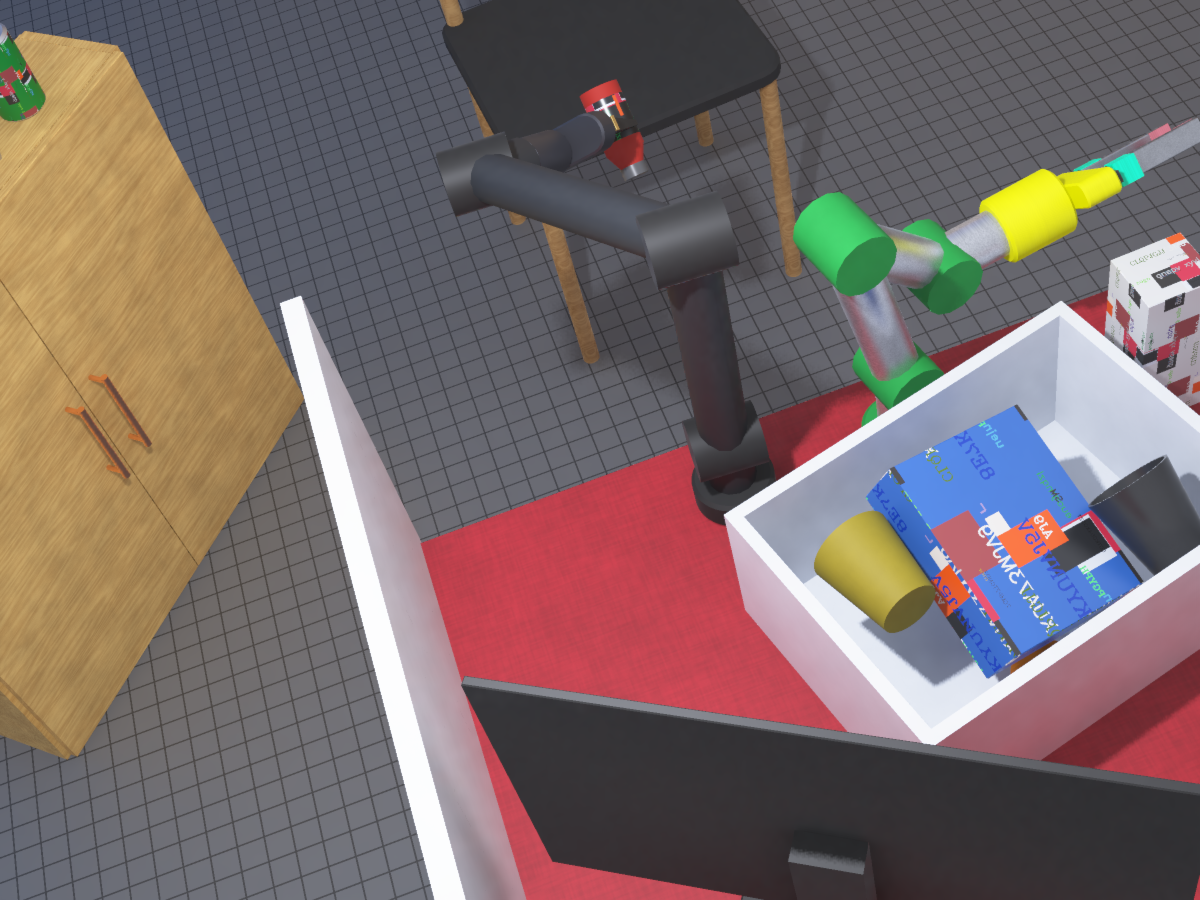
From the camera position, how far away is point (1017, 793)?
1.096 m

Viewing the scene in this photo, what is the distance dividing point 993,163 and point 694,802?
6.420 ft

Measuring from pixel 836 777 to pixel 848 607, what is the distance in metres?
0.523

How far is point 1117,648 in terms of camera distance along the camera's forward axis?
145.2cm

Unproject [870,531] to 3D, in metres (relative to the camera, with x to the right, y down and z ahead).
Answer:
(0.242, 0.073, 1.494)

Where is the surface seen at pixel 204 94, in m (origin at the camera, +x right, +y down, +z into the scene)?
(-0.822, -0.739, 3.471)

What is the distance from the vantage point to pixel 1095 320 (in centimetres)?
181.8

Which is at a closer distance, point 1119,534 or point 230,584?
point 1119,534

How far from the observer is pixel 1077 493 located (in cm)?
153.5

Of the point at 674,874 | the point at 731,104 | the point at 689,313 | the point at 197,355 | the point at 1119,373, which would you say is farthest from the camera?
the point at 731,104

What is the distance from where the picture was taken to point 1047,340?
5.359 ft

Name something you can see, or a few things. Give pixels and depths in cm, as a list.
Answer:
- box (1003, 539): 149.6 cm

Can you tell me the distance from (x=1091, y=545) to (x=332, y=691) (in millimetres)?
1359

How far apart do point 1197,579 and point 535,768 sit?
2.000 ft

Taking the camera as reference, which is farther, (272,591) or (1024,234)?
(272,591)

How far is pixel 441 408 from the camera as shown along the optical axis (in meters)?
2.833

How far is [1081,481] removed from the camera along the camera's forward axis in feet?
5.561

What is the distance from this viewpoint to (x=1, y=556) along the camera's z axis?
229.8 cm
